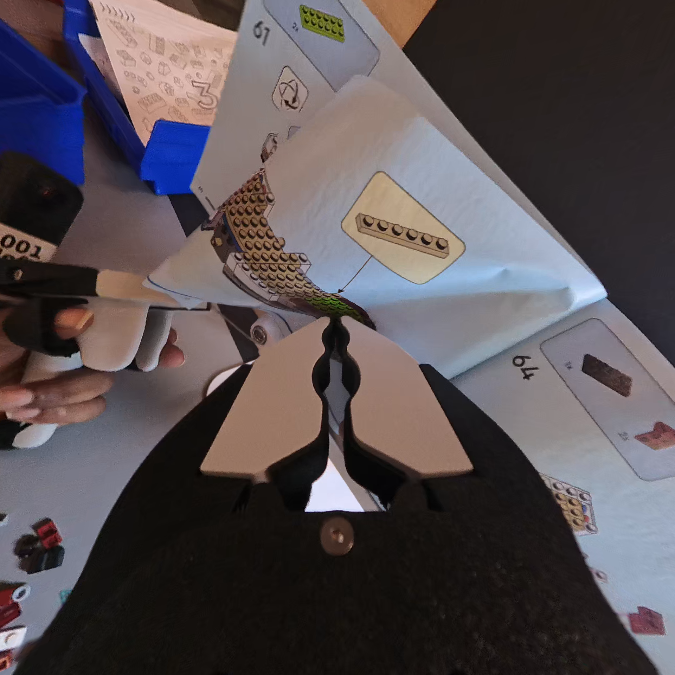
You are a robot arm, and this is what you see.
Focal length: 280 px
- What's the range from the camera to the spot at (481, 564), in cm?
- 4.6 cm.
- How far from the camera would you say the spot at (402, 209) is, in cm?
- 9.7 cm.
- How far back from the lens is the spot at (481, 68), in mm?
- 97 mm.
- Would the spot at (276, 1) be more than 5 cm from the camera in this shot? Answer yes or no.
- Yes.
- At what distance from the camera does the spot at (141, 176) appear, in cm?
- 32.2 cm.
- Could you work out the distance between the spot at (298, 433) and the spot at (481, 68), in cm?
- 13.3 cm.
